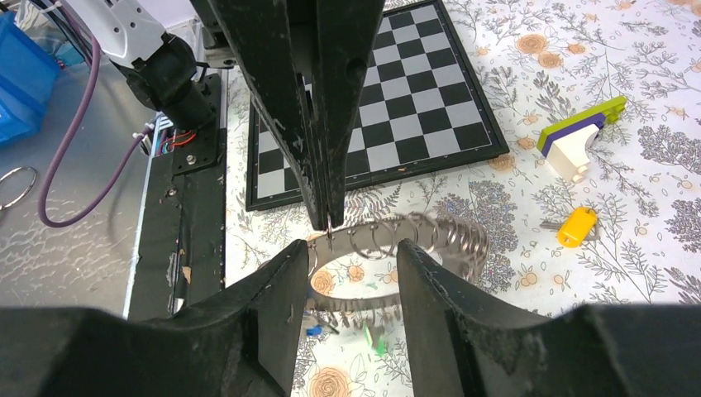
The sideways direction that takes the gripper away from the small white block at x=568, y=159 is left.
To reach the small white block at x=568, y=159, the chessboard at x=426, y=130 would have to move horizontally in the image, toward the right.
